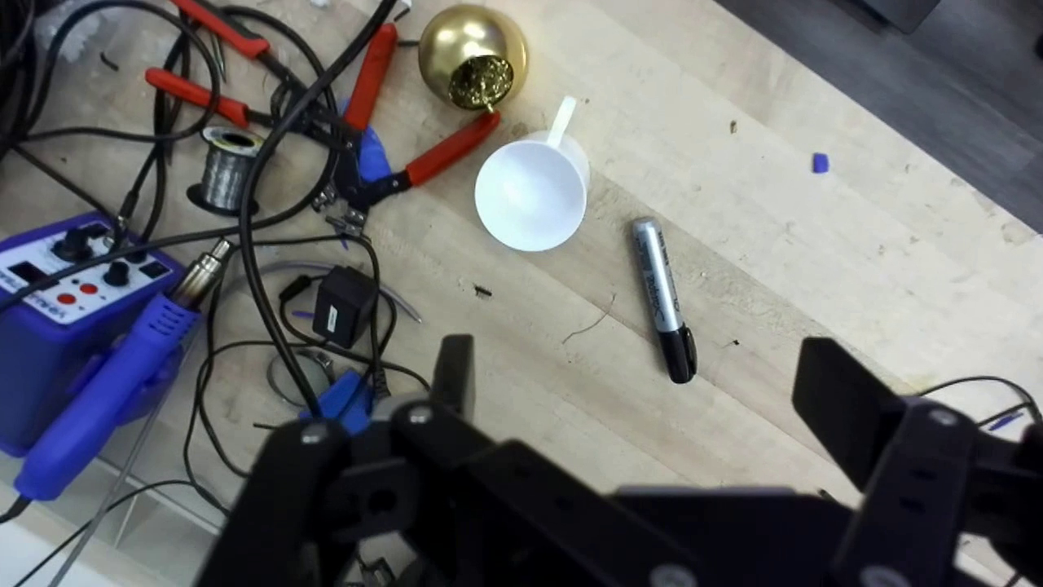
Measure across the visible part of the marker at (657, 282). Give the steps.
True size ≈ 14.0 cm
Edges: (639, 218), (687, 382)
Size in pixels = √((687 − 639)² + (382 − 218)²) = 171 px
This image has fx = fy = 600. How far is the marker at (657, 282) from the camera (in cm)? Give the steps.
Depth = focal length × true size / size in pixels = 600 × 14.0 / 171 = 49.1 cm
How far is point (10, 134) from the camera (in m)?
0.496
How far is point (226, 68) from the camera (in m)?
0.471
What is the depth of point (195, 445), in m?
0.626
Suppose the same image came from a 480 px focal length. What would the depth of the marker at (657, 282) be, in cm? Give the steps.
Depth = focal length × true size / size in pixels = 480 × 14.0 / 171 = 39.3 cm
